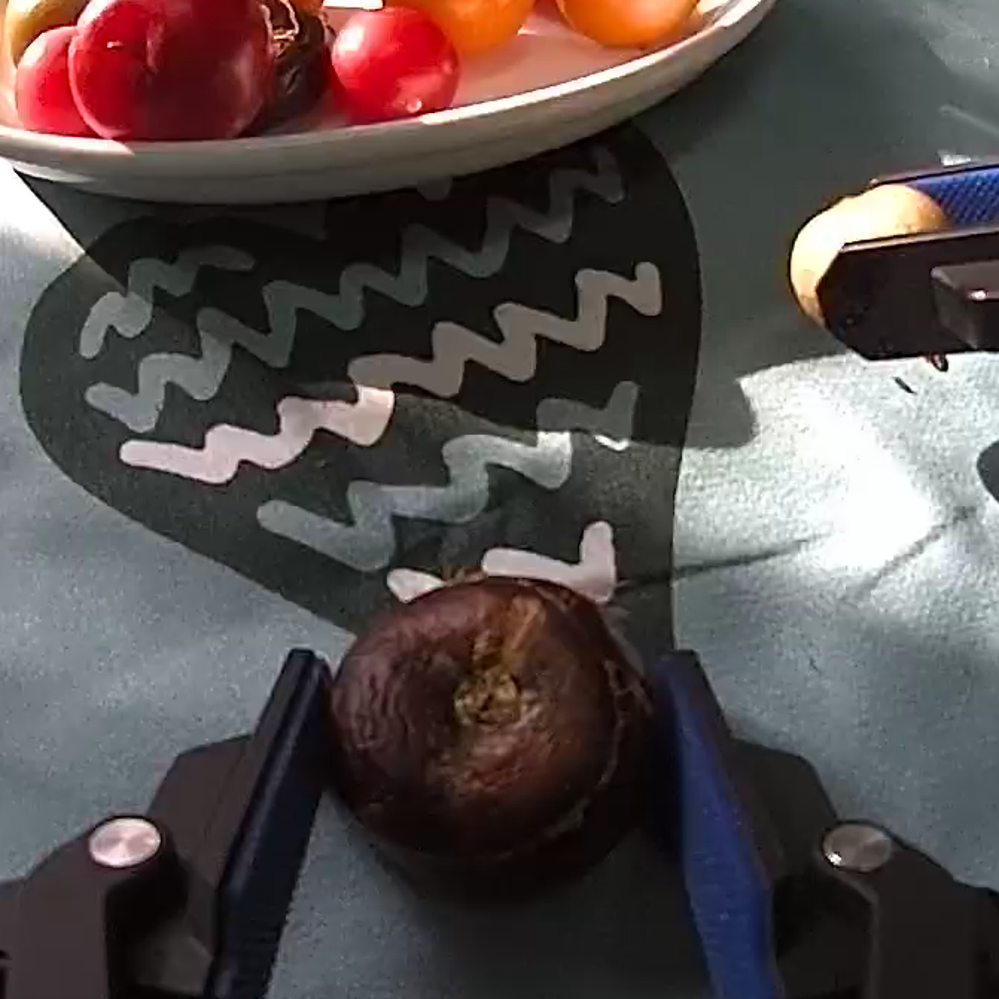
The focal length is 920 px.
(1) Give the depth of the dark wrinkled fruit at (x=492, y=713) relative to the camera. (in millimeters) Roughly is fine. Reply in plain English.
Solution: It's 105mm away.
(2) Estimate the dark wrinkled fruit at (x=492, y=713)'s real width, not how big it looks in the image. (in millimeters) Roughly is fine. Reply in plain English.
Solution: It measures about 37mm.
